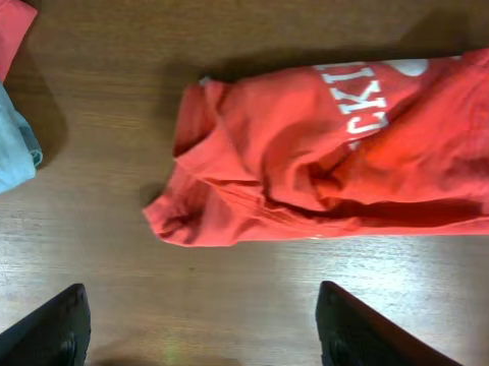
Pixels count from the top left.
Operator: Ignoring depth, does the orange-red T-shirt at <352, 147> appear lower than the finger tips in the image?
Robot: no
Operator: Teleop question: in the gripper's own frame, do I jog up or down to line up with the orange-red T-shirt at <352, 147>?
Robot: down
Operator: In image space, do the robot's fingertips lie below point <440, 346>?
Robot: no
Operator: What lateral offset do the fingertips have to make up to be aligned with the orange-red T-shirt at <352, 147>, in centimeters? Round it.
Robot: right 13 cm
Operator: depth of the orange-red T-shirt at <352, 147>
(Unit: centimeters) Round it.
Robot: 29 cm
